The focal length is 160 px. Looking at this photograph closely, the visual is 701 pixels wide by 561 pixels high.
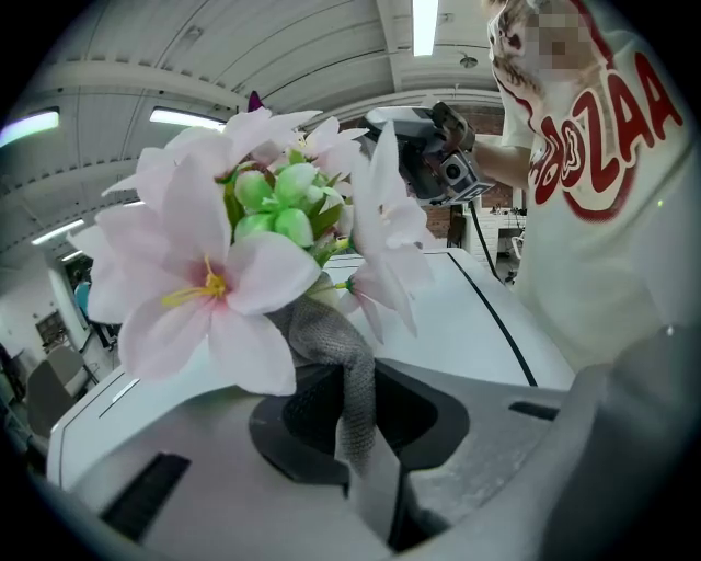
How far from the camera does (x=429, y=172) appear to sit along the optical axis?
16.4 cm

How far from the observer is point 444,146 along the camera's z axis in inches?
5.77

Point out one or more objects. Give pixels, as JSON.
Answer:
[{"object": "grey cloth", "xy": [354, 377]}, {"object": "petals", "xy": [250, 348]}]
